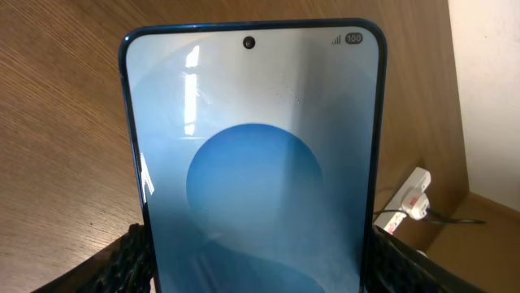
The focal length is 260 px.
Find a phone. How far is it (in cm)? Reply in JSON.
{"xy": [253, 94], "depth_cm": 7.8}
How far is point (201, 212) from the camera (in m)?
0.088
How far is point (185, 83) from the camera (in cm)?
7.8
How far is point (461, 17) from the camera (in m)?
0.448
